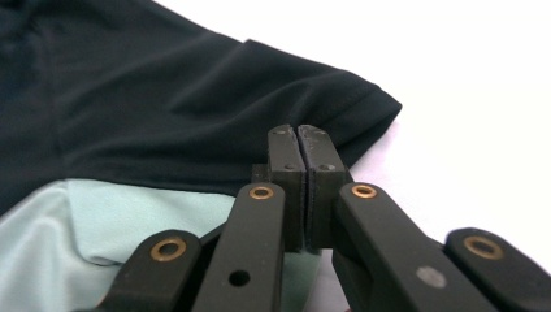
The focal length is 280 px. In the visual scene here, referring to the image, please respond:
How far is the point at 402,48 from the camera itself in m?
0.14

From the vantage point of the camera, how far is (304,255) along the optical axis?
8.3cm

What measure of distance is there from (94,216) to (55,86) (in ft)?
0.24

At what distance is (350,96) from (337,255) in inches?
2.16

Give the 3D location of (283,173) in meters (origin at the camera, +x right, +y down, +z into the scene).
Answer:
(0.002, 0.005, 0.079)

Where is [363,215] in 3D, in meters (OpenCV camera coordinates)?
(0.020, 0.013, 0.064)

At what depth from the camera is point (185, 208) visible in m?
0.09

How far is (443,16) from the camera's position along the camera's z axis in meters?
0.14

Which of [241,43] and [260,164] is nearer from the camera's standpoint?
[260,164]

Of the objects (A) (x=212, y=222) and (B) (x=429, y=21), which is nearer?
(A) (x=212, y=222)

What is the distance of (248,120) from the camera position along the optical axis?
102mm

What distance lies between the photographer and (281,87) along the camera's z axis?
0.348 ft

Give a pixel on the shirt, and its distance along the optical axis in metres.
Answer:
(163, 98), 0.115 metres

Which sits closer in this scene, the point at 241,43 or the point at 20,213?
the point at 20,213

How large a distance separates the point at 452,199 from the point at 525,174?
0.095ft

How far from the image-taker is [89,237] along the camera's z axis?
3.10 inches

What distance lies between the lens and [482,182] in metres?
0.10

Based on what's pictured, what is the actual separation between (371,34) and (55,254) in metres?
0.16
